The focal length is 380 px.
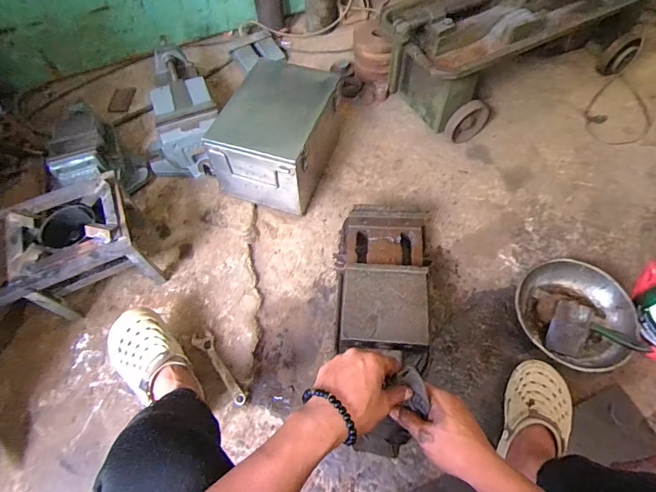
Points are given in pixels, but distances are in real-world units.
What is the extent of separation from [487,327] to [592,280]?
271mm

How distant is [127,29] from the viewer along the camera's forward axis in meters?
1.308

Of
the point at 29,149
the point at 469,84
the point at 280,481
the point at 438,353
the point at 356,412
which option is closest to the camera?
the point at 280,481

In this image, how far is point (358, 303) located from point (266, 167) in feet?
1.290

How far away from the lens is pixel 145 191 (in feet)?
3.889

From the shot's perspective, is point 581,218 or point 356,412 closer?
point 356,412

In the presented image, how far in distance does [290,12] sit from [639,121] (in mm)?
1294

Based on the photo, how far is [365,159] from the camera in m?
1.183

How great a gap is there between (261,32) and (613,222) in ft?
4.488

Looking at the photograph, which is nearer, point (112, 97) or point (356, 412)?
point (356, 412)

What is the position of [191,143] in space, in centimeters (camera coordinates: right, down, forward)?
(-37.9, -28.6, 104.6)

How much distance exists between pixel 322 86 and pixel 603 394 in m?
0.993

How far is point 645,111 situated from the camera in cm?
124.5

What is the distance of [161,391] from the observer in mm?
768

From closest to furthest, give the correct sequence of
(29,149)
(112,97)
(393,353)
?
1. (393,353)
2. (112,97)
3. (29,149)

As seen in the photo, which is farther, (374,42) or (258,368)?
(374,42)

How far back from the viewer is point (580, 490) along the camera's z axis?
0.502 m

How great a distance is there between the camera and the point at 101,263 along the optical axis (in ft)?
2.784

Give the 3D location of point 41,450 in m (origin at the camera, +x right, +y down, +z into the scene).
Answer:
(-0.677, 0.483, 0.883)

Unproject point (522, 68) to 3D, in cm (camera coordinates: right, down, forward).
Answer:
(67.8, -62.0, 132.8)

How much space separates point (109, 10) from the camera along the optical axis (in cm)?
123.2

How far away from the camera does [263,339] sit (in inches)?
36.44

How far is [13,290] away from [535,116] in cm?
157.0
